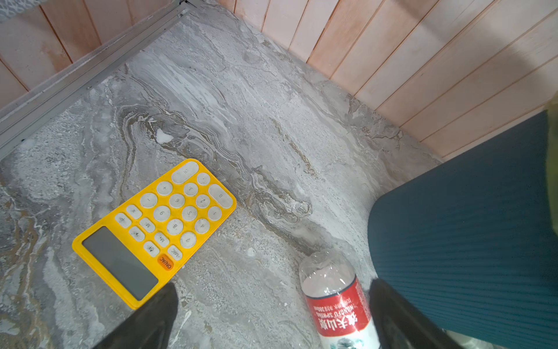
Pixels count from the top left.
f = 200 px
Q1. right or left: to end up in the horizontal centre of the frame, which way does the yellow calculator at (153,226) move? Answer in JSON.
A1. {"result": "right"}

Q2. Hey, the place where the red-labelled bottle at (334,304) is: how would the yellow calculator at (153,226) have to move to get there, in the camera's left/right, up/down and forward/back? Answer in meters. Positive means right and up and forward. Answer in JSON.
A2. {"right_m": 0.185, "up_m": -0.069, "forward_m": -0.012}

